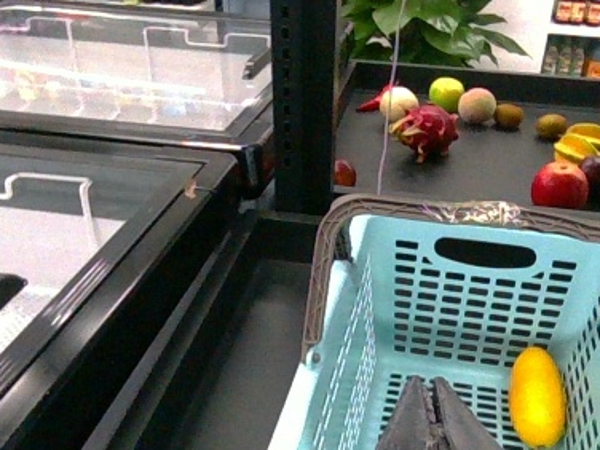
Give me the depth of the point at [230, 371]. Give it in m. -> 0.750 m.
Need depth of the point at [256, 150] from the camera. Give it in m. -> 0.953 m.
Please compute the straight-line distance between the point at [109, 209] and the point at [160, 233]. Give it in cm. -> 23.1 cm.
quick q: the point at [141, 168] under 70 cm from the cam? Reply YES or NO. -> NO.
